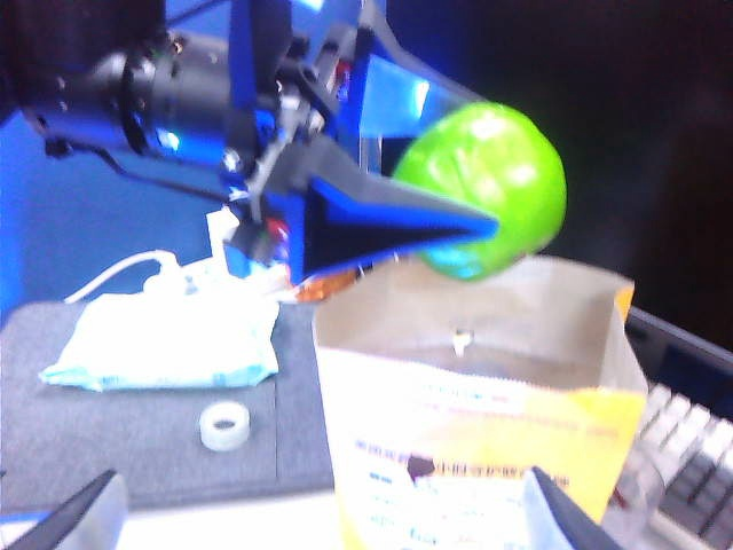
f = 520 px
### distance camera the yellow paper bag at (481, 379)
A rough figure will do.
24cm

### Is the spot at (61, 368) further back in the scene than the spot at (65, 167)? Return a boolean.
false

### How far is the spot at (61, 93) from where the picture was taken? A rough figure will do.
21cm

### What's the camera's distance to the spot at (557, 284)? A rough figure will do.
32cm

